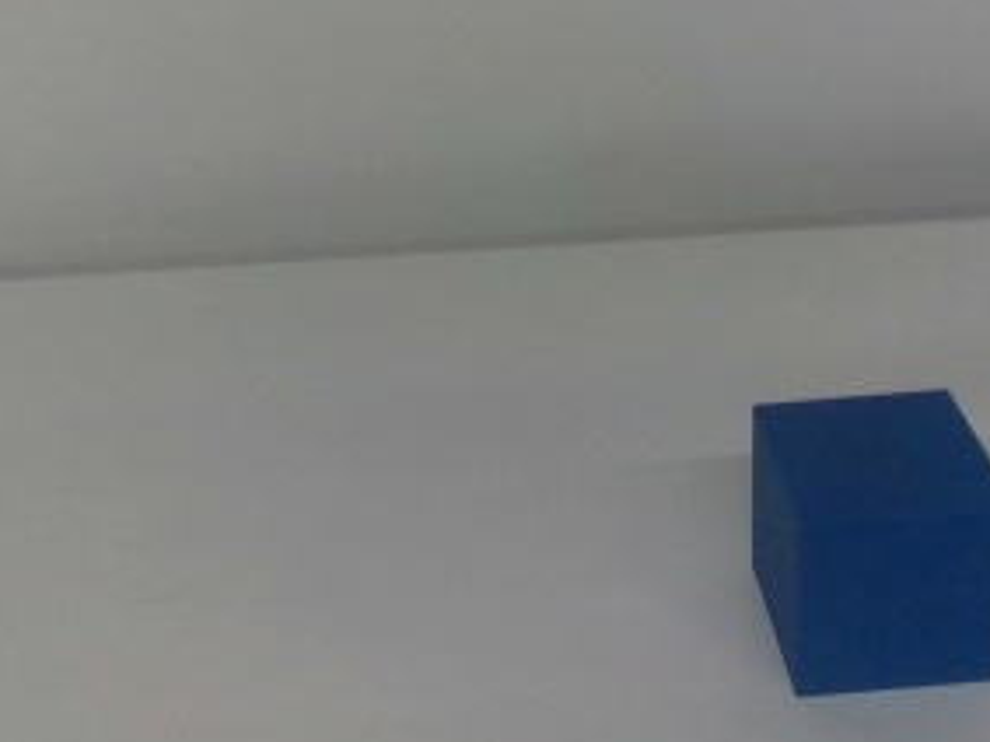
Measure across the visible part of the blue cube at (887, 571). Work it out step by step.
Actual size ≈ 6.8 cm
Edges: (873, 398), (897, 687)
Apparent size = √((897 - 873)² + (687 - 398)²) = 290 px
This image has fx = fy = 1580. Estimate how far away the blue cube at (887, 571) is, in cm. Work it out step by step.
Distance from the camera = focal length × actual size / apparent size = 1580 × 6.8 / 290 = 37.0 cm
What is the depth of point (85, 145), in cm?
61.9
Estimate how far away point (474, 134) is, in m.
0.625
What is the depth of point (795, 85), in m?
0.623
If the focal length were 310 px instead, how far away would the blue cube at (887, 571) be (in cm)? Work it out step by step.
Distance from the camera = focal length × actual size / apparent size = 310 × 6.8 / 290 = 7.3 cm
